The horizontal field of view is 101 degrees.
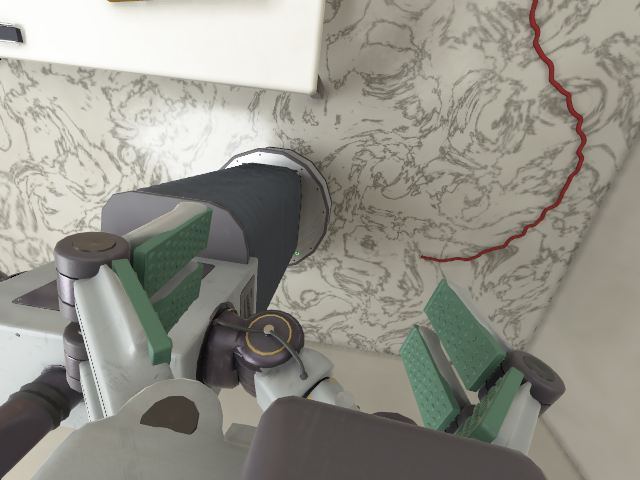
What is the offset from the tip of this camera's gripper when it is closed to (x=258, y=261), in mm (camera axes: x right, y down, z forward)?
(-150, 29, 519)

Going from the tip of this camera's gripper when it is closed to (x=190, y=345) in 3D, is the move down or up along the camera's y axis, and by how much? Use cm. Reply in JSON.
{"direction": "down", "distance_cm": 11.2}

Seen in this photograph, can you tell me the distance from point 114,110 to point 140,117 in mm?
145

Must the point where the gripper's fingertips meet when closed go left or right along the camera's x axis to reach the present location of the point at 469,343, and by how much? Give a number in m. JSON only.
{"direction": "right", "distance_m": 0.059}

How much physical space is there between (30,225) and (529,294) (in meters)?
3.161

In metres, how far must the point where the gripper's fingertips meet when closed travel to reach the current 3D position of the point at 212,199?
0.499

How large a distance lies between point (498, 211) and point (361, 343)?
1.157 metres

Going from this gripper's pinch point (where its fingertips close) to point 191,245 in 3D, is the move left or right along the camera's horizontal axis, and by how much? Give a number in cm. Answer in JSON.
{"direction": "left", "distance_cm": 5.0}

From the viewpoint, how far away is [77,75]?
1.378 m

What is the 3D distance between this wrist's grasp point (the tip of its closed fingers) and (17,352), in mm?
467

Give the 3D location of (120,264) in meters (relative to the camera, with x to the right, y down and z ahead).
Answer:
(-0.052, 0.006, 0.069)

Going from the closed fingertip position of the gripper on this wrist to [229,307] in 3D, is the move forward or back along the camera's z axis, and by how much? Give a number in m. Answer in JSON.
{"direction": "forward", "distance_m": 0.320}

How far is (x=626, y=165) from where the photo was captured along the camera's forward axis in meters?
1.255

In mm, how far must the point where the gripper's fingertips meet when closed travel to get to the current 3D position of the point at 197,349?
306

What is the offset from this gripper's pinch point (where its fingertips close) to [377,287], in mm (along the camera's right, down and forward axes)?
(358, 271, 1510)

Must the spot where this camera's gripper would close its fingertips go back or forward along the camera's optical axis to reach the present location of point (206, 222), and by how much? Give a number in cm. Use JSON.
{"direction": "back", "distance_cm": 1.9}

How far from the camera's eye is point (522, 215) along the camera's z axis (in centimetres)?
140.6

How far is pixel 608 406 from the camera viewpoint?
1180mm

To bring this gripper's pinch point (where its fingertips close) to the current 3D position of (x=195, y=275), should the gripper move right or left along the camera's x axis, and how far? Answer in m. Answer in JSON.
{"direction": "left", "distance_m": 0.056}

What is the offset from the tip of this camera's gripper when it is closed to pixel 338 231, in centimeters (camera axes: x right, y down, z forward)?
(10.9, -7.3, 140.5)
